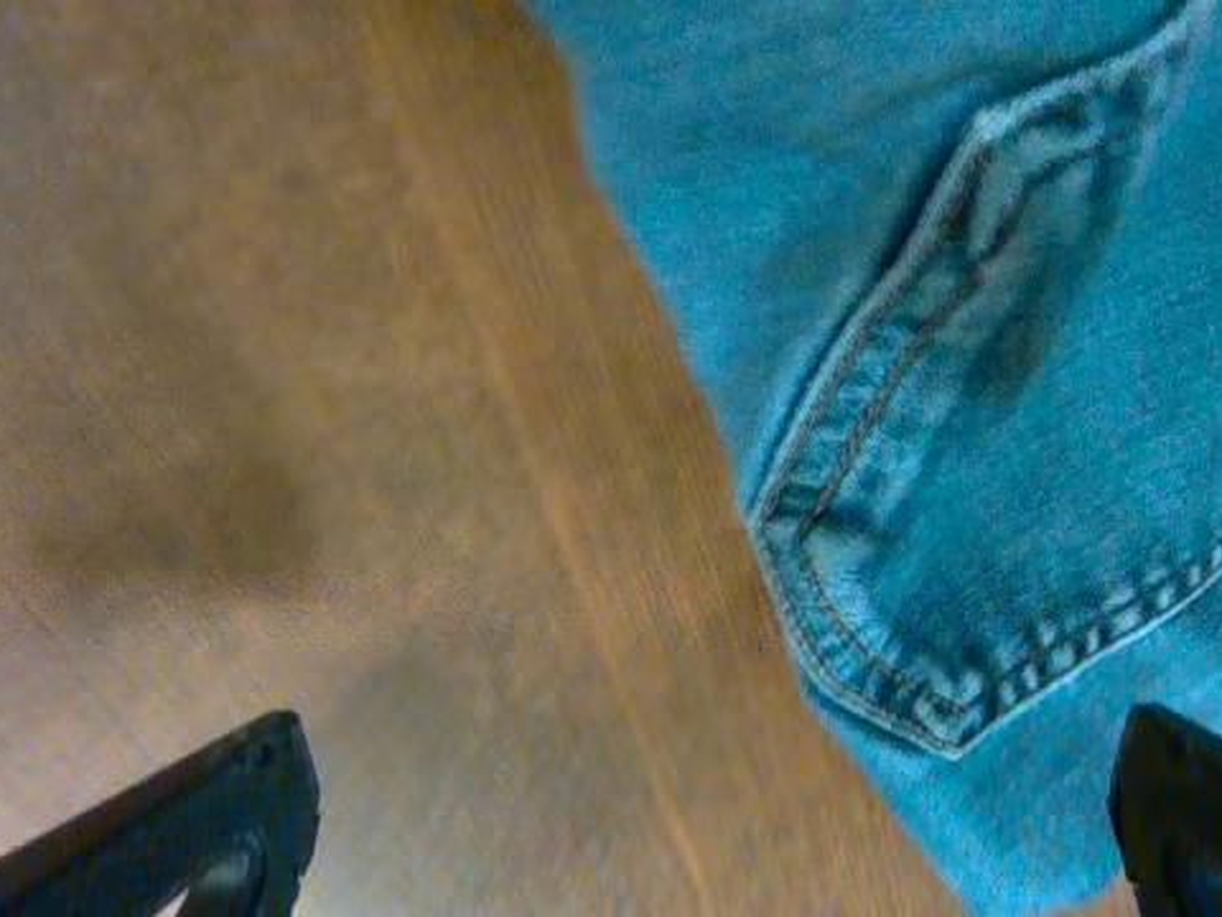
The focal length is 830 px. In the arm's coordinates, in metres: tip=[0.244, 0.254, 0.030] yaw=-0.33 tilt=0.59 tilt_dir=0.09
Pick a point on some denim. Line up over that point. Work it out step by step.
Denim: pixel (1088, 253)
Spot straight below the gripper: (568, 614)
Gap right in the picture ≈ 0.076 m
Gap up in the picture ≈ 0.058 m
Picture right, in the arm's axes = (cos(yaw), sin(yaw)) = (cos(-0.33), sin(-0.33)) = (0.946, -0.324)
Picture up, in the arm's axes = (-sin(yaw), cos(yaw)) = (0.324, 0.946)
Move = gap right × picture right + gap up × picture up = 0.076 × (0.946, -0.324) + 0.058 × (0.324, 0.946) = (0.091, 0.030) m
Goal = tip + move = (0.244, 0.254) + (0.091, 0.030) = (0.335, 0.284) m
Length of the move = √(0.091² + 0.030²) = 0.096 m
Lined up to begin with (within 0.02 m)? 0.096 ≥ 0.02, so no
